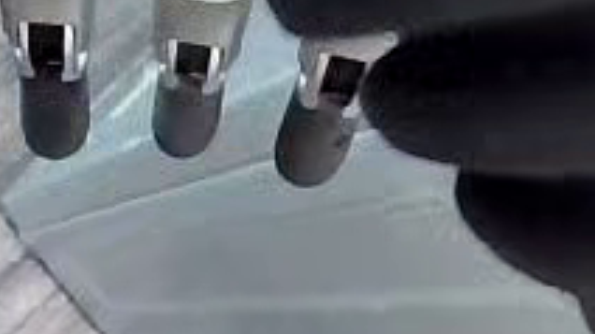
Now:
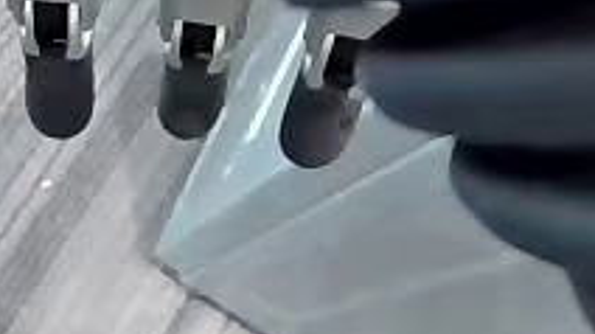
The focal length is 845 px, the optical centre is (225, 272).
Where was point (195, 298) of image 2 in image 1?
[30, 258]
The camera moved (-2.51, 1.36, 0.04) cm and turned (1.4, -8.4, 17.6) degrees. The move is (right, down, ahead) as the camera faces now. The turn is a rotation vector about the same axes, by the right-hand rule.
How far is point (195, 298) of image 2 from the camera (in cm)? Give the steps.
Same point in image 1: (30, 258)
Lens distortion: small
Corrected for the turn = (30, 258) rotated by (-1.4, 8.4, -17.6) degrees = (163, 318)
Shift in x = 163 − 195 = -32 px
Pixels from centre = 163 − 225 = -62 px
Depth = (focal length × move right − pixels from centre × move ahead) ÷ shift = (845 × (-2.51) − (-62) × 0.04) ÷ (-32) = (-2120.95 − (-2.48)) ÷ (-32) = -2118.47 ÷ (-32) = 66.2 cm
